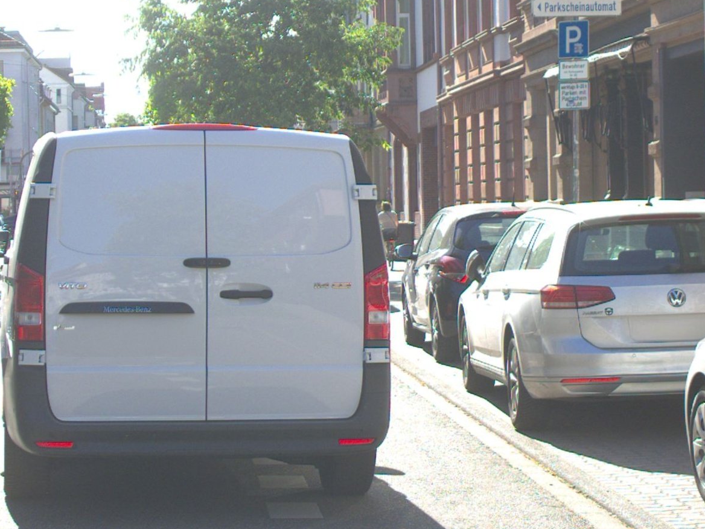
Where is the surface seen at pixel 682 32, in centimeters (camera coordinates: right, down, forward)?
(446, -311, 2816)

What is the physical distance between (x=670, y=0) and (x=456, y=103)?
23469mm

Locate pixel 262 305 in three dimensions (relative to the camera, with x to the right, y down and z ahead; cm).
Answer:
(-41, 18, 947)

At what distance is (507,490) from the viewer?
1116cm

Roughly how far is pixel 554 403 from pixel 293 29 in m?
33.1

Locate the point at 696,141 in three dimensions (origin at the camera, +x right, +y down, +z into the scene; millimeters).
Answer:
(4706, -1674, 28534)

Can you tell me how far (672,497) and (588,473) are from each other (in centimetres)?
106

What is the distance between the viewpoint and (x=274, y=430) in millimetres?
9528

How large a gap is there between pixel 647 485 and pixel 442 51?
44351mm

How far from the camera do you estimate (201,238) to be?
31.1 feet

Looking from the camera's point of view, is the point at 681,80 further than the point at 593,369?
Yes

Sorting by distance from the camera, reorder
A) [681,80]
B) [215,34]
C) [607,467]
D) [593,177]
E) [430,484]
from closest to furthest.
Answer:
[430,484] < [607,467] < [681,80] < [593,177] < [215,34]

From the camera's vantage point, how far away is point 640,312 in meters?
12.7

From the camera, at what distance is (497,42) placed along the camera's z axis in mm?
44582

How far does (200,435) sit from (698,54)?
19545 mm

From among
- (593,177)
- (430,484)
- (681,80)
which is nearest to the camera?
(430,484)

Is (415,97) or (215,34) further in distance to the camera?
(415,97)

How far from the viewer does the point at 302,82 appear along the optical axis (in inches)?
1715

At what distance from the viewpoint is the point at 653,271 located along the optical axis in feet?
41.9

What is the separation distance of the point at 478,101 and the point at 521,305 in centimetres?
3325

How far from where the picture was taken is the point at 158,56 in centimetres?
4516

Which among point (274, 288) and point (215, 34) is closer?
point (274, 288)

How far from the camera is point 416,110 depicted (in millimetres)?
56412
